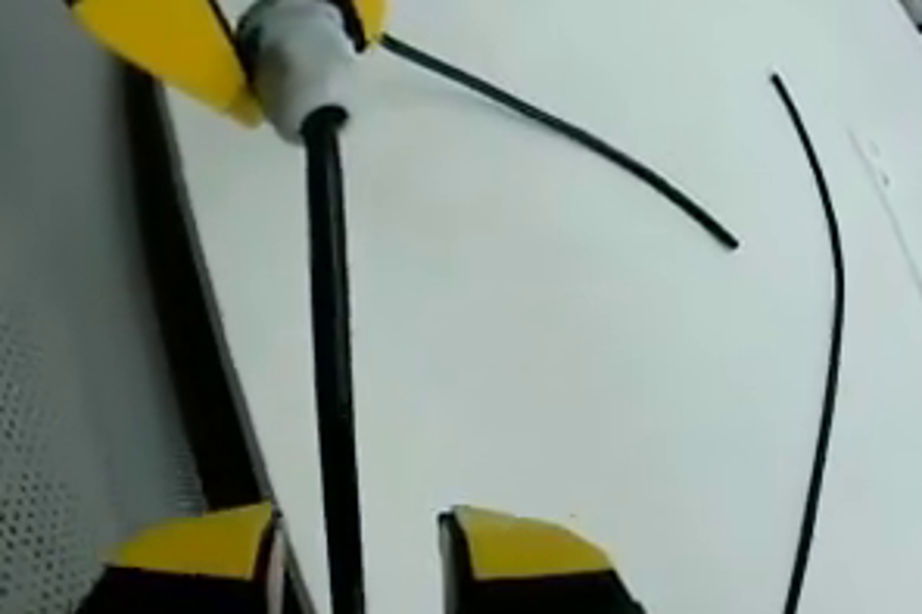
* **the gland camera depth:** 11.0cm.
* **the gland width (real):** 2.1cm.
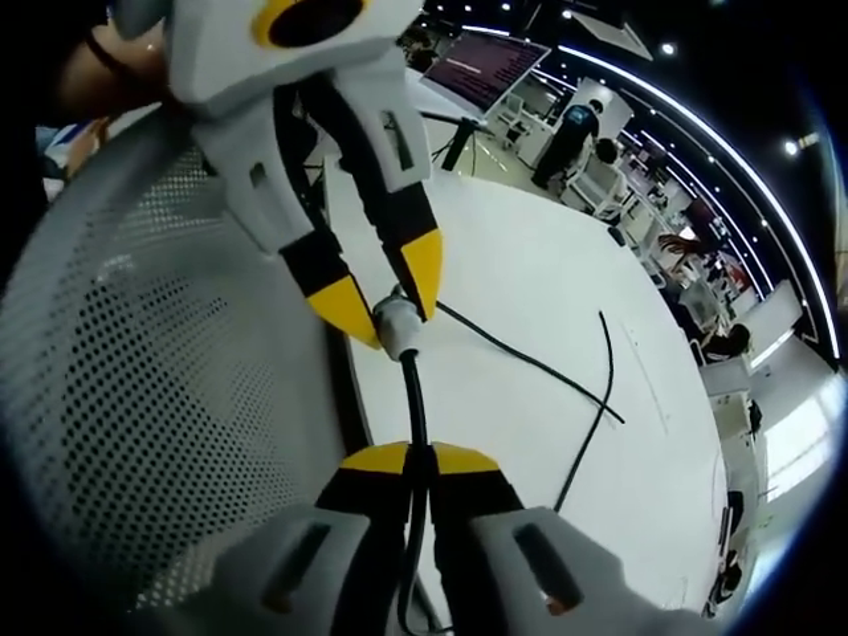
* **the gland camera depth:** 12.3cm.
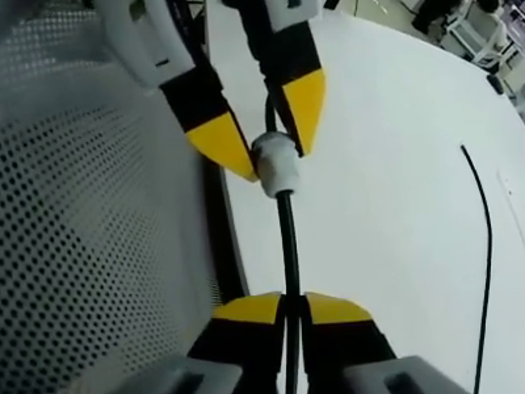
* **the gland camera depth:** 11.8cm.
